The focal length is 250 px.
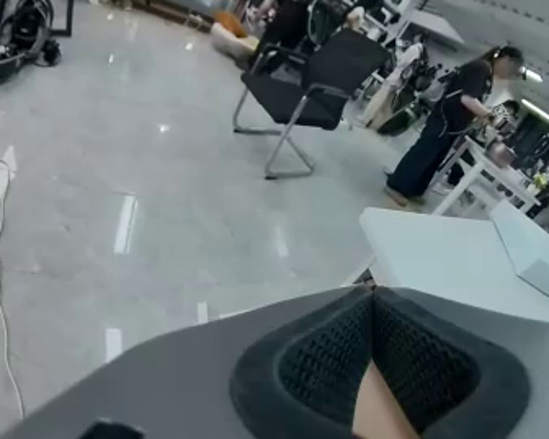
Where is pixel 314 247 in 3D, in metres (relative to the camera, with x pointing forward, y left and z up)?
(1.286, -0.198, -0.145)

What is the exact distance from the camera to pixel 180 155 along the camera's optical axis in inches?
53.58

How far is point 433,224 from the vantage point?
0.35 meters

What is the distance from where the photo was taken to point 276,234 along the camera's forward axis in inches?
49.52

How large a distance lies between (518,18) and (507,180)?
3497mm

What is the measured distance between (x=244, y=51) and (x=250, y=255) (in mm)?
2604

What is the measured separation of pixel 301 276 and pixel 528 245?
91.7cm

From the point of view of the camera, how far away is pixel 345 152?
2209 mm

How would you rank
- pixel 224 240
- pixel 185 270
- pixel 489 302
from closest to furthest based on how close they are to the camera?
pixel 489 302
pixel 185 270
pixel 224 240

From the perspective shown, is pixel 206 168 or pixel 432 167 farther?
pixel 432 167

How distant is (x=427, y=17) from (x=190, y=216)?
583.5cm

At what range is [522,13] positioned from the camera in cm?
153.4

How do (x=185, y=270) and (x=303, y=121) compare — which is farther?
(x=303, y=121)

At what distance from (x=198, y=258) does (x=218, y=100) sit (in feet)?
4.64

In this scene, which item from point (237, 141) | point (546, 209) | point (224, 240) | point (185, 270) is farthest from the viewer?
point (546, 209)

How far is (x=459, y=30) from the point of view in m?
3.00

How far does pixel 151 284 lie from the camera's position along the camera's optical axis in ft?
2.95

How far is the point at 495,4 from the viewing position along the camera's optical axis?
1.80 m

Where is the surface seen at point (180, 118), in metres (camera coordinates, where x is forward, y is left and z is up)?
(1.573, 0.635, 0.615)

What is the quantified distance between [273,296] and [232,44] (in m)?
2.85

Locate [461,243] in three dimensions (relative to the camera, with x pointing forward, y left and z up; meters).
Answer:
(0.341, -0.305, -0.056)

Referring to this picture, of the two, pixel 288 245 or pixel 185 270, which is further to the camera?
pixel 288 245

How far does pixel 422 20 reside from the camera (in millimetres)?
3467
